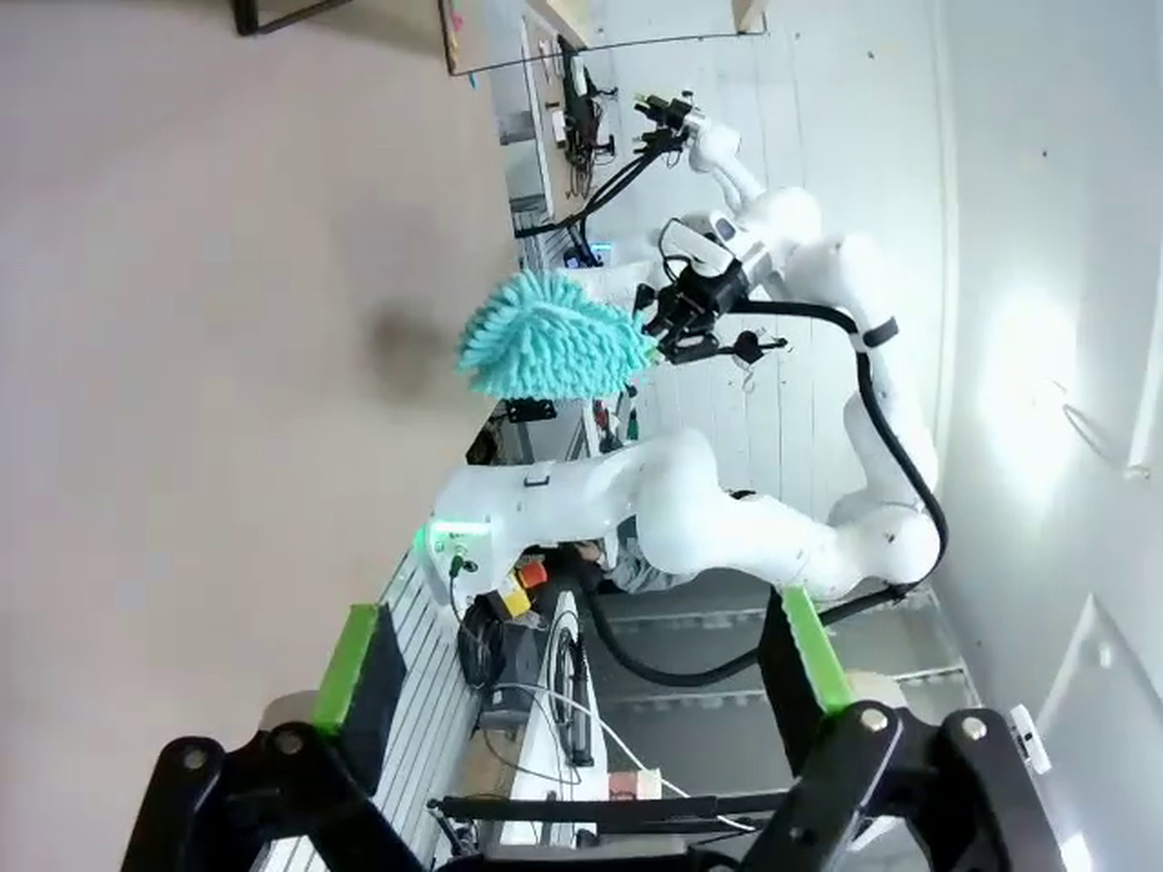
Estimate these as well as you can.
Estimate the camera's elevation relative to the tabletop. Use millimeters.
The camera is 246mm above the tabletop.
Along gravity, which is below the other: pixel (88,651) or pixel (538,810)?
The one that's lower is pixel (88,651).
